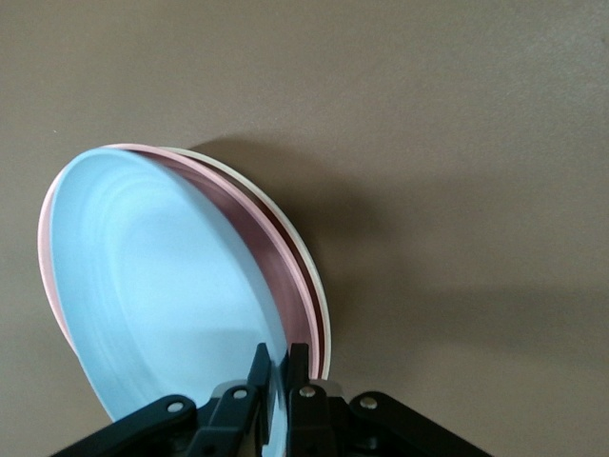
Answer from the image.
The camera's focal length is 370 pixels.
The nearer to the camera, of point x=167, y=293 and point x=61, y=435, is point x=167, y=293.
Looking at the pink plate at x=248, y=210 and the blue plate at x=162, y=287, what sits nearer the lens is the pink plate.
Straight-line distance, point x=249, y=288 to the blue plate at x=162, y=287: 8 cm.
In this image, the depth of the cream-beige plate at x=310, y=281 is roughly 17 cm.
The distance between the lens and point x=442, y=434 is 9 cm.
